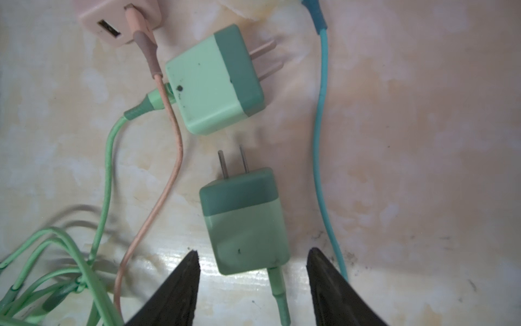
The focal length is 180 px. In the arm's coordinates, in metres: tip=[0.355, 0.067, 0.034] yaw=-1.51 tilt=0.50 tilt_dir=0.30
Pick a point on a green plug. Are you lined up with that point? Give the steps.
Green plug: at (239, 199)
Spot straight below the gripper: (251, 255)
Gap right in the image ≈ -0.006 m
Gap up in the image ≈ 0.028 m
Image right, in the arm's axes = (cos(yaw), sin(yaw)) = (cos(-1.51), sin(-1.51)) = (0.061, -0.998)
Image up, in the arm's axes = (-sin(yaw), cos(yaw)) = (0.998, 0.061)
Move = gap right × image right + gap up × image up = -0.006 × (0.061, -0.998) + 0.028 × (0.998, 0.061) = (0.028, 0.008) m
New position = tip + move = (0.355, 0.067) + (0.028, 0.008) = (0.383, 0.075) m
Distance to move = √(0.028² + 0.008²) = 0.029 m
Lined up (within 0.02 m)? 0.029 ≥ 0.02, so no
